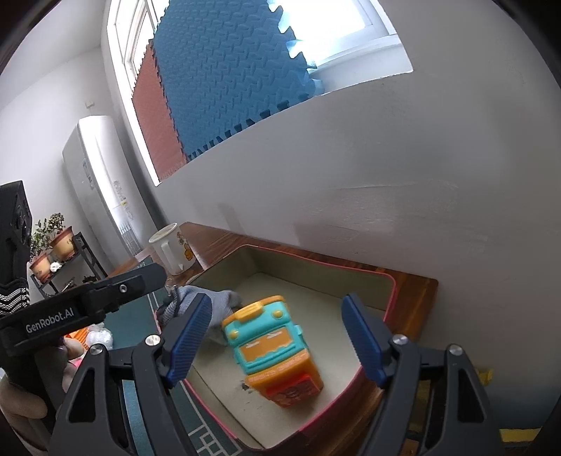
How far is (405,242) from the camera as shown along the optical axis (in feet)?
0.70

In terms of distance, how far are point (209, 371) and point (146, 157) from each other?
4.173 ft

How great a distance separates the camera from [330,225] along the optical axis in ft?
0.98

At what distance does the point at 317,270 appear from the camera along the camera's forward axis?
0.24m

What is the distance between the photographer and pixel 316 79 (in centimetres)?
23.4

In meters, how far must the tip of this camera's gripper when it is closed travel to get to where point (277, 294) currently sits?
0.17

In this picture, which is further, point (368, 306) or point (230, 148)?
point (230, 148)

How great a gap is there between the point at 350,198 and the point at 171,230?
37.8 centimetres

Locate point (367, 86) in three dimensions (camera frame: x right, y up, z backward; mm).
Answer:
(86, 142, -149)

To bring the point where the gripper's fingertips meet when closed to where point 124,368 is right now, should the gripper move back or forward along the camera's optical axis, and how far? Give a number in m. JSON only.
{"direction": "back", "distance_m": 0.073}

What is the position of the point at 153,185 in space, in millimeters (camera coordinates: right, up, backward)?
(-792, 355, -1212)

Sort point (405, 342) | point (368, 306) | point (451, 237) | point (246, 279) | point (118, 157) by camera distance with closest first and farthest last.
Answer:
point (405, 342) < point (451, 237) < point (368, 306) < point (246, 279) < point (118, 157)

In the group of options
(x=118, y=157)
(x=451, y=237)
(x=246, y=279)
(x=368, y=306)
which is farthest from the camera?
(x=118, y=157)

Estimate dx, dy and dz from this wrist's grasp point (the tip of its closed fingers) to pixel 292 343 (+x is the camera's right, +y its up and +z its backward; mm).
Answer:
(10, -31, 0)

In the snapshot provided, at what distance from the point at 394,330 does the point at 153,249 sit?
2.775 ft

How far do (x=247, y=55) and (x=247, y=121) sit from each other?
0.422ft

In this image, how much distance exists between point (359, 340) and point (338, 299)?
164 mm

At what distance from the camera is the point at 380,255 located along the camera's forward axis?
0.25 m

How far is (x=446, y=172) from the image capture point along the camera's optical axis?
140mm

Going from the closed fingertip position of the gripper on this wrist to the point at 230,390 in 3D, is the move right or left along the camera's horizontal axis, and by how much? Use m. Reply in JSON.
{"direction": "left", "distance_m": 0.046}

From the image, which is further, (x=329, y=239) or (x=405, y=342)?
(x=329, y=239)

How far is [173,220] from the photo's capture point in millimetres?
1198

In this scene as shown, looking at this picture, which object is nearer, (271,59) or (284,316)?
(284,316)

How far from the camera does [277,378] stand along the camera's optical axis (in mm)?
116

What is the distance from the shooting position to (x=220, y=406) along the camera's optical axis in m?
0.16

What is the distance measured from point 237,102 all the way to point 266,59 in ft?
0.38

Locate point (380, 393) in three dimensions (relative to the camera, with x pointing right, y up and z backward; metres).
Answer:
(0.086, -0.126, -0.128)
